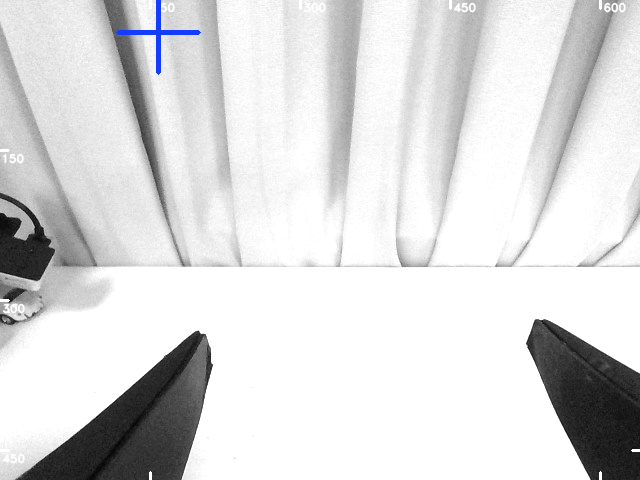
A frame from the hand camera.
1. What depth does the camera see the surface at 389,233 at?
52.8 cm.
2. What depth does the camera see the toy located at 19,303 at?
48.2 cm.
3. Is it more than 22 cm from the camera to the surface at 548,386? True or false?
False.
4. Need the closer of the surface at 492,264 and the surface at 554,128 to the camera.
The surface at 554,128.
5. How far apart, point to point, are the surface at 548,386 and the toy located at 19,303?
57.5 cm.
